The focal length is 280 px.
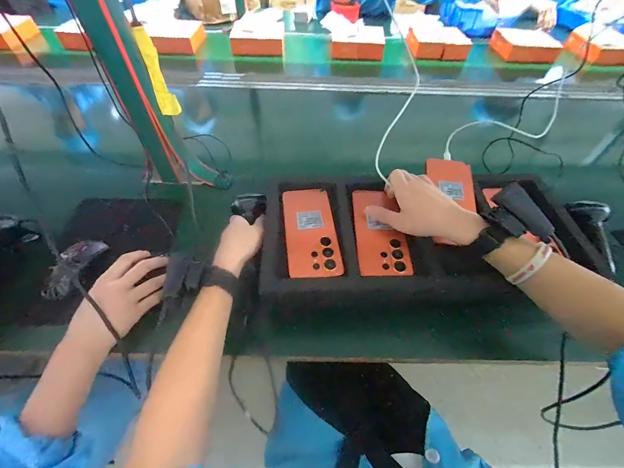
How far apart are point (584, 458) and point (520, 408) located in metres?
0.17

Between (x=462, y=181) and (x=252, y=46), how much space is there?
1.01 m

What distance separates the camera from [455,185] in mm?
487

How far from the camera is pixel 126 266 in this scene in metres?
0.42

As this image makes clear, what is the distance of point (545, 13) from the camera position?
47.59 inches

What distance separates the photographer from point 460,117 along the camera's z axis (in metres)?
1.28

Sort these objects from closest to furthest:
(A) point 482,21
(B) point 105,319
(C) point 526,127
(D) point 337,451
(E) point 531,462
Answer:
(B) point 105,319 < (D) point 337,451 < (E) point 531,462 < (A) point 482,21 < (C) point 526,127

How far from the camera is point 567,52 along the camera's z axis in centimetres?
135.0

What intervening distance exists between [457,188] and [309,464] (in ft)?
1.67

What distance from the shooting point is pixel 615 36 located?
1142 millimetres

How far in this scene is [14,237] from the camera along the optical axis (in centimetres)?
46.5

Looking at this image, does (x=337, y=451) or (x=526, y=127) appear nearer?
(x=337, y=451)

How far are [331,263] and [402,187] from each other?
0.16 meters

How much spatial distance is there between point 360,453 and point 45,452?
1.313ft

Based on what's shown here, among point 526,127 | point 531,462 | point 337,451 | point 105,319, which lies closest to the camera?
point 105,319

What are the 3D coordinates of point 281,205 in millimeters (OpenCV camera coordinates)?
(-51, -47, 472)

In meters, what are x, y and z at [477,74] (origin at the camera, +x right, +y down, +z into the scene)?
(0.724, -0.698, 1.243)

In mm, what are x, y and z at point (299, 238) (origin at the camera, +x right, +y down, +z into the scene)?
(-19, 6, 431)

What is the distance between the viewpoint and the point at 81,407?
14.36 inches

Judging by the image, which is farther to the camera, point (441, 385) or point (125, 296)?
point (441, 385)

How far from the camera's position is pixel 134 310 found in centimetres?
40.7

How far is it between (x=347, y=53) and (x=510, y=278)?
1007 mm

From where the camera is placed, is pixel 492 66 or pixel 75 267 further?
pixel 492 66
